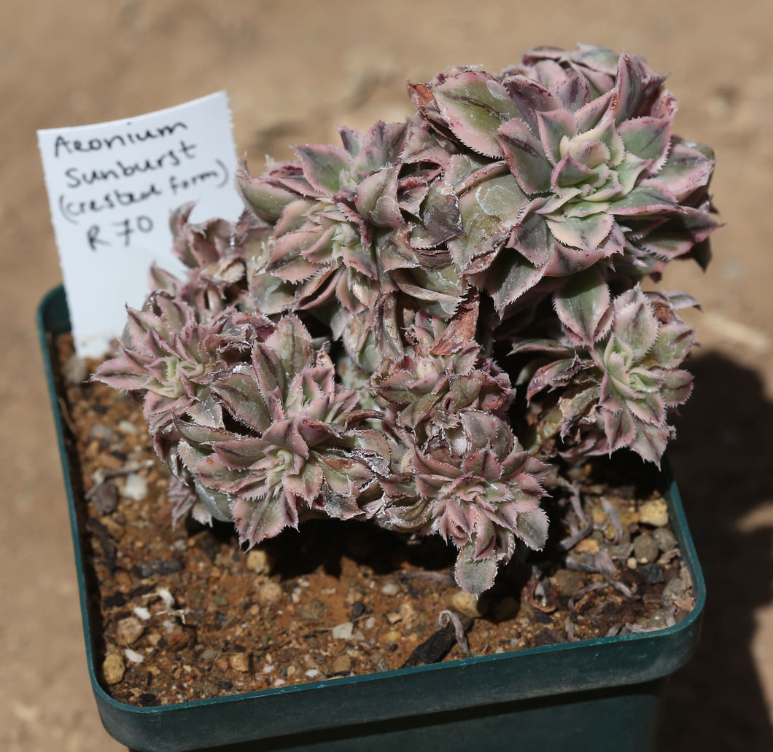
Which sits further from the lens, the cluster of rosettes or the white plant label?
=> the white plant label
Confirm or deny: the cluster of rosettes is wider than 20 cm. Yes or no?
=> no
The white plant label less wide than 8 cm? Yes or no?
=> yes
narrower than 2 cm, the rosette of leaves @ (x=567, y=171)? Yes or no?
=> no
